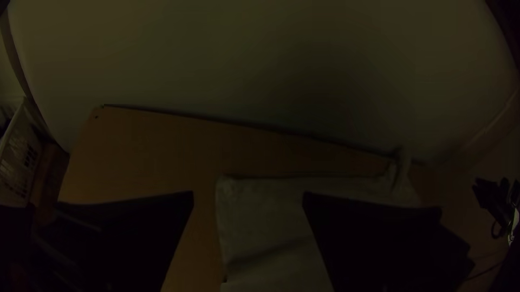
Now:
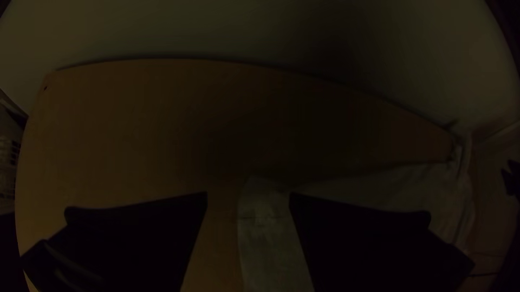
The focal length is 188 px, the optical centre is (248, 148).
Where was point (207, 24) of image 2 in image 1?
[207, 102]
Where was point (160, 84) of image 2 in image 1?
[182, 131]
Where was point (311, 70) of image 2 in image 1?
[262, 126]
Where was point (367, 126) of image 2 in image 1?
[292, 156]
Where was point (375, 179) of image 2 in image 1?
[295, 184]
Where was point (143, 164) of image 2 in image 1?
[174, 167]
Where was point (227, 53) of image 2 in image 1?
[216, 117]
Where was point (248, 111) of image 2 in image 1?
[224, 148]
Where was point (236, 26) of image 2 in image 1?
[221, 104]
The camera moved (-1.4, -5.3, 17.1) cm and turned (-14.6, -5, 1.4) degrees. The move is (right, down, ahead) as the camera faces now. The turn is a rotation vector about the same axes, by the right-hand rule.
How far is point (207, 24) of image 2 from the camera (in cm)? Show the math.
Same point in image 1: (207, 102)
Lens distortion: too large to triangulate
Estimated depth ≈ 14.8 cm
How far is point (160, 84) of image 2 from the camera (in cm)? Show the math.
Same point in image 1: (182, 131)
Lens distortion: too large to triangulate
Estimated depth ≈ 15.1 cm
